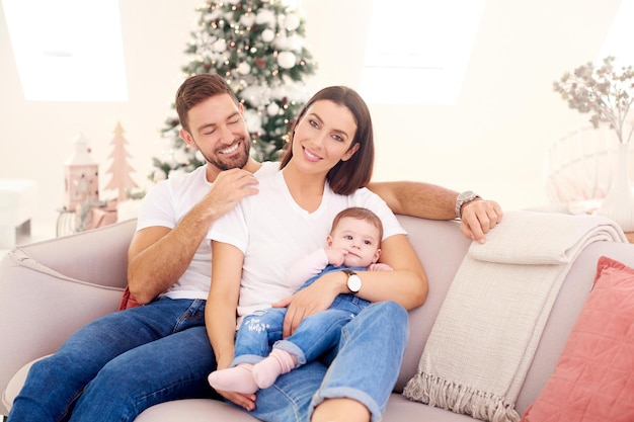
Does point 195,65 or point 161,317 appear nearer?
point 161,317

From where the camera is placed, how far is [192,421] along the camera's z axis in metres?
1.77

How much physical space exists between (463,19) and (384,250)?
5.08m

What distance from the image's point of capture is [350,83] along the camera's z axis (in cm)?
690

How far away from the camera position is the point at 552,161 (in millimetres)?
4695

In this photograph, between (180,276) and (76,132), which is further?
(76,132)

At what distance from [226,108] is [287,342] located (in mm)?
974

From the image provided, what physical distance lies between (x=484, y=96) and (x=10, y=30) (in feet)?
13.6

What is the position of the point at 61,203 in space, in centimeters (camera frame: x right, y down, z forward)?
(-218, -6, 668)

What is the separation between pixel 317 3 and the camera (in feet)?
21.5

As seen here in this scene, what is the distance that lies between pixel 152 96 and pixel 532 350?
5.27 metres

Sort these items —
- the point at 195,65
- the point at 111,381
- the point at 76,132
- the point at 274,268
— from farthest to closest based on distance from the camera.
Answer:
the point at 76,132 → the point at 195,65 → the point at 274,268 → the point at 111,381

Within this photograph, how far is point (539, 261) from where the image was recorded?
1.98 metres

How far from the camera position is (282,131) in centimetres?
460

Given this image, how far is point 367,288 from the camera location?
206 cm

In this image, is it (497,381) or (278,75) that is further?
(278,75)

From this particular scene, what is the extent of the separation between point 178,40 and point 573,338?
534cm

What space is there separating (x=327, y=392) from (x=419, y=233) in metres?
0.87

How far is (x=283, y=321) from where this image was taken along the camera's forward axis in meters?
2.03

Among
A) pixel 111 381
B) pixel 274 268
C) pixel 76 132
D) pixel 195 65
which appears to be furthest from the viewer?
pixel 76 132

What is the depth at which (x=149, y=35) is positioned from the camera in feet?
21.2

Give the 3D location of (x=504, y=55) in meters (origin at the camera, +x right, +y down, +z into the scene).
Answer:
(1.67, -1.38, 6.95)

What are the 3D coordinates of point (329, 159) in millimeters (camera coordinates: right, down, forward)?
(36, -148, 2246)
